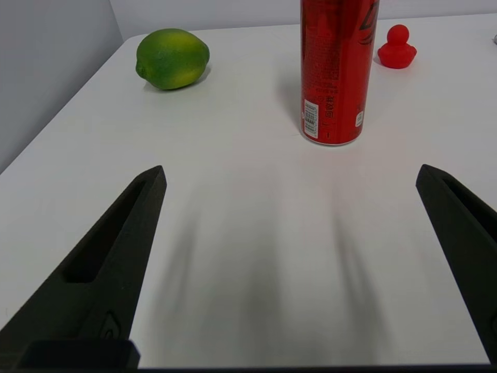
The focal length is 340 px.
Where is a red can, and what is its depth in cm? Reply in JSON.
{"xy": [338, 21], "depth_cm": 23.0}
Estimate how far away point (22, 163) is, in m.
0.318
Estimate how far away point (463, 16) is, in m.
0.551
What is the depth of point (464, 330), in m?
0.177
